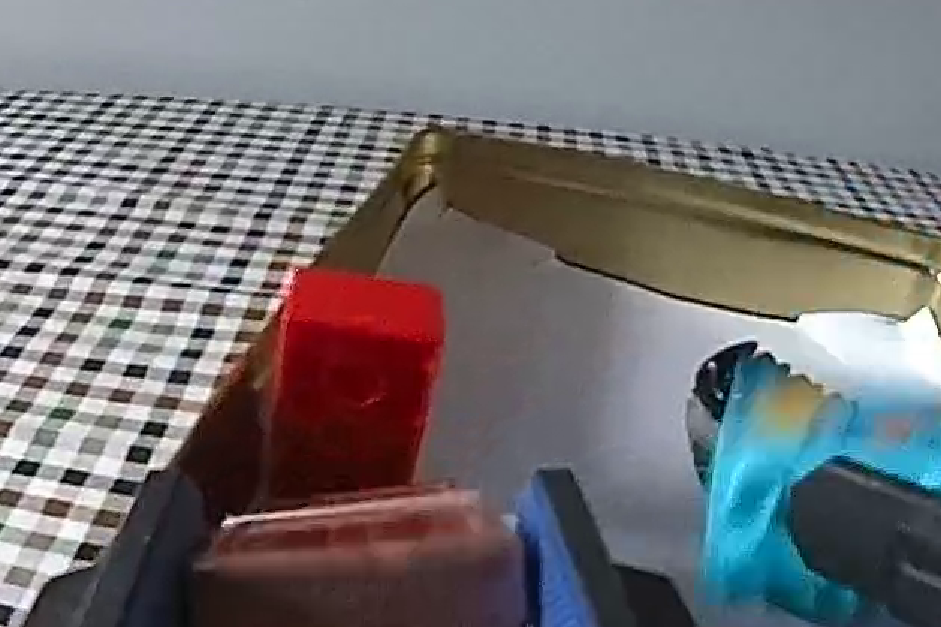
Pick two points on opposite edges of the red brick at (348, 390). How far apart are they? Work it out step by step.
Actual size ≈ 3.3 cm
Edge pixels: (265, 384), (432, 398)
Apparent size = sqrt((432 - 265)^2 + (398 - 384)^2) = 168 px
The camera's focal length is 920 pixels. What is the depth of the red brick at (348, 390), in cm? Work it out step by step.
Distance from the camera = focal length * actual size / apparent size = 920 * 3.3 / 168 = 18.1 cm
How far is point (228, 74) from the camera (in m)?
0.482
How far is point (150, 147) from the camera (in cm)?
41.1
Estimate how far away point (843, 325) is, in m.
0.280
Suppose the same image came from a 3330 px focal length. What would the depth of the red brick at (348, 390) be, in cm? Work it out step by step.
Distance from the camera = focal length * actual size / apparent size = 3330 * 3.3 / 168 = 65.4 cm
